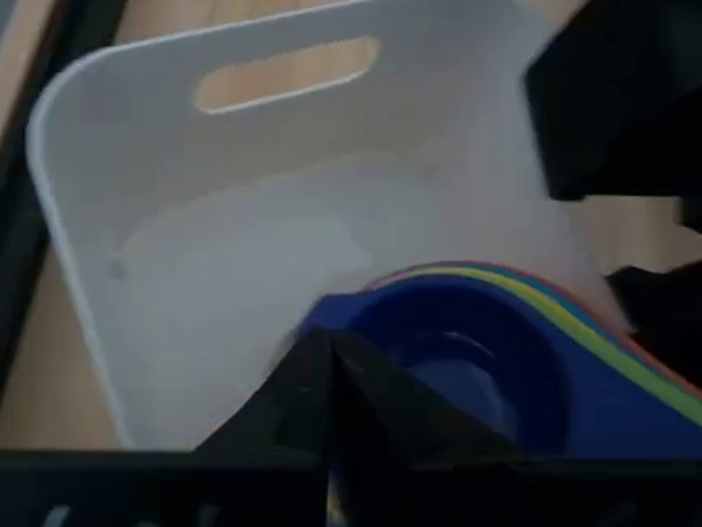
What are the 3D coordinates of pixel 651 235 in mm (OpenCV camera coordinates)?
(130, -12, 242)

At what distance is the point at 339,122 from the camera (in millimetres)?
204

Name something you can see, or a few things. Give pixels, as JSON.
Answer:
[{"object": "white rounded-rectangular plastic basket", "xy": [253, 179]}]

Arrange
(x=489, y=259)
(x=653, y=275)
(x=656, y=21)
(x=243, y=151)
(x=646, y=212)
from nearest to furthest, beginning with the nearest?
(x=656, y=21), (x=653, y=275), (x=243, y=151), (x=489, y=259), (x=646, y=212)

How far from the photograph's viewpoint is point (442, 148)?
0.228m

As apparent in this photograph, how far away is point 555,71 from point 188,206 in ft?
0.427

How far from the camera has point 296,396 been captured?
0.073m

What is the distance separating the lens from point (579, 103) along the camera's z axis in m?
0.118

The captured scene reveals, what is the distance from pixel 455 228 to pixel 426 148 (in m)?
0.037

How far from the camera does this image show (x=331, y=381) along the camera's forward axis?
0.083 m

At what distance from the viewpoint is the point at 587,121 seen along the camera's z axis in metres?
0.117

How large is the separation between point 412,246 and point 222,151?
8.4cm

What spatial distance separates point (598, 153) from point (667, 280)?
0.067 meters

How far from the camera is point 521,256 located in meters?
0.206

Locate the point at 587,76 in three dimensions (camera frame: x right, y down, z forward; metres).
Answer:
(0.049, -0.039, 0.115)

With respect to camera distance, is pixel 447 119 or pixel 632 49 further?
pixel 447 119

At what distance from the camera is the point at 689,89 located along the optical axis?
0.096m
